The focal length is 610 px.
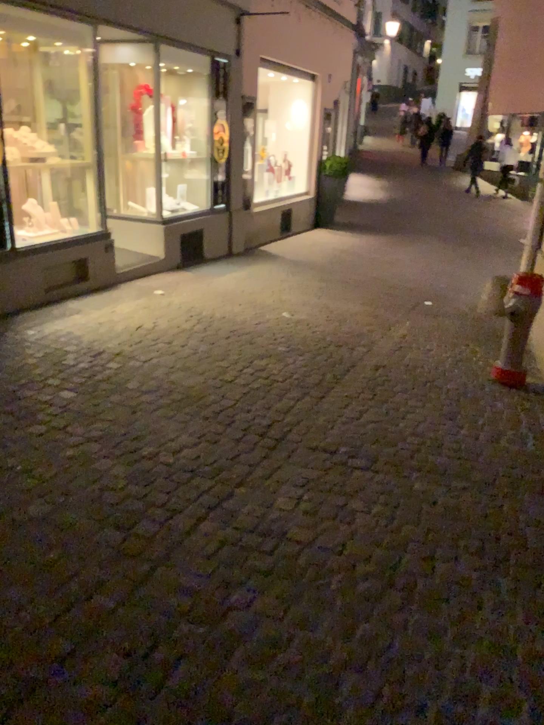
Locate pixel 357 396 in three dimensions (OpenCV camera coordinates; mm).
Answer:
(546, 266, 3844)

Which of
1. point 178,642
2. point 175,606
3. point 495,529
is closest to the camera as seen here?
point 178,642

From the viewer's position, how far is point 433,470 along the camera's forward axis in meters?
2.93

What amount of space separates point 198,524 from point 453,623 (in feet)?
3.30

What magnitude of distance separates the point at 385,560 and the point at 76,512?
1.20m

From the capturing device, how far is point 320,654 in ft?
5.75

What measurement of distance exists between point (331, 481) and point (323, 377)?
143 cm

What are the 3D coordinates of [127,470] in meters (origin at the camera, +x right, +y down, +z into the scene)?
(-0.65, 0.52, 2.73)

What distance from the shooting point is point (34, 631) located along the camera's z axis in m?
1.79

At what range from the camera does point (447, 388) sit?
159 inches

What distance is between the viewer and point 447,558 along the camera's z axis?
223 centimetres

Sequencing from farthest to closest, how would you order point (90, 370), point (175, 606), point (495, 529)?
point (90, 370)
point (495, 529)
point (175, 606)

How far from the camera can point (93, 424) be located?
312cm

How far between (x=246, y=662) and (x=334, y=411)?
2013 millimetres

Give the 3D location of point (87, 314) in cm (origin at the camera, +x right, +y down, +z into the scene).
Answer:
(-150, -33, 498)

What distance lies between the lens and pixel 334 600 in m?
1.98

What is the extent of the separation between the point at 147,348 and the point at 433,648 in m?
3.05

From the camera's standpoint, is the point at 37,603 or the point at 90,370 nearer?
the point at 37,603

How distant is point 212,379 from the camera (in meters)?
3.92

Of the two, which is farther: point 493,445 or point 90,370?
point 90,370

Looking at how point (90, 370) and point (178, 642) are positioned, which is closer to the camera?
point (178, 642)

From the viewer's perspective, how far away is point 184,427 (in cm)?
322

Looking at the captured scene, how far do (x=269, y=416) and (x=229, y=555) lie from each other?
1322mm
